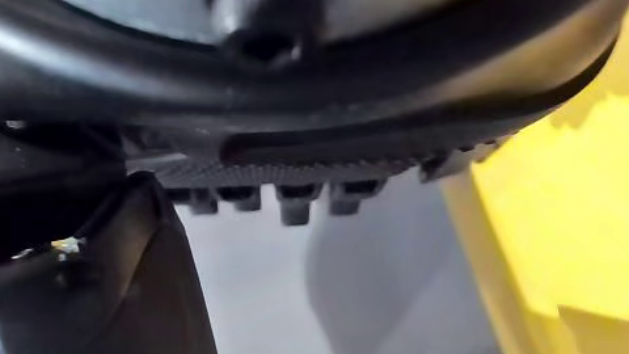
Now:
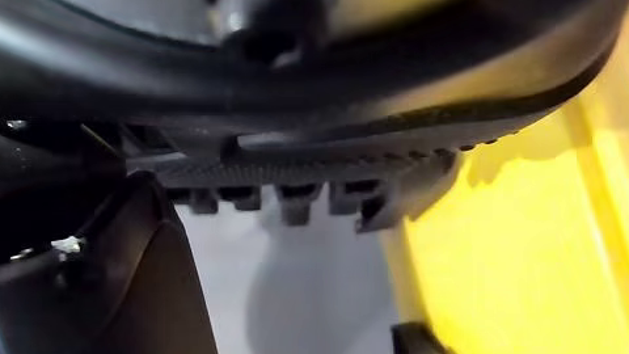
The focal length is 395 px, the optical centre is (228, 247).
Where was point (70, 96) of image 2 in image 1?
on the gripper
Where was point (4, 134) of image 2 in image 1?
on the gripper
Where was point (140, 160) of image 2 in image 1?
on the gripper
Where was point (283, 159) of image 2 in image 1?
on the gripper
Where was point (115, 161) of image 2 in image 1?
on the gripper
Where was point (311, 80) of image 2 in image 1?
on the gripper
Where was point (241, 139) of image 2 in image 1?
on the gripper
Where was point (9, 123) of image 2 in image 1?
on the gripper
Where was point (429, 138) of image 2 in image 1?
on the gripper
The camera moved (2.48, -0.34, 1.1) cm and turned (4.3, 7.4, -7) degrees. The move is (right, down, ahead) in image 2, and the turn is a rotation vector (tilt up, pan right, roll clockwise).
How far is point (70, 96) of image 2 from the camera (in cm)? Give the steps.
Match in image 1: it moves with the camera, so can't triangulate
Depth ≈ 6.1 cm
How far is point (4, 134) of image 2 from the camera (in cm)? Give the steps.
Match in image 1: it moves with the camera, so can't triangulate
Depth ≈ 6.7 cm
